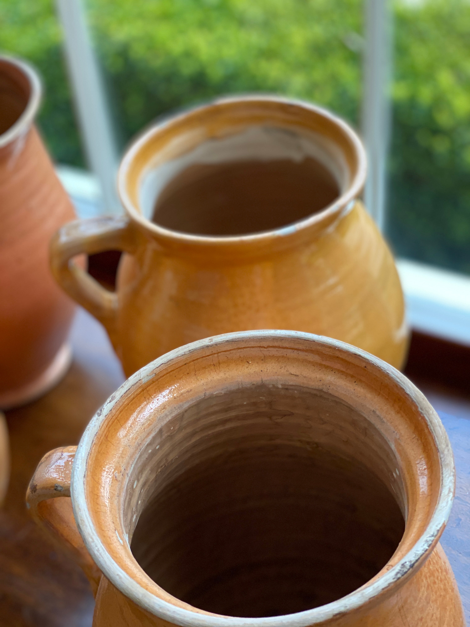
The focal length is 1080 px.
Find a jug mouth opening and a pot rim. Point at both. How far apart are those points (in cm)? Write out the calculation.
Jug mouth opening: pixel (242, 172), depth ≈ 69.1 cm
Pot rim: pixel (256, 236), depth ≈ 54.5 cm
Difference across the image ≈ 5.2 cm
Depth difference = 69.1 − 54.5 = 14.6 cm
Straight-line distance = √(difference across the image² + depth difference²) = √(5.2² + 14.6²) = 15.5 cm
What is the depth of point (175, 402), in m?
0.47
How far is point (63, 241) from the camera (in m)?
0.62
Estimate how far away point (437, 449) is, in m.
0.43
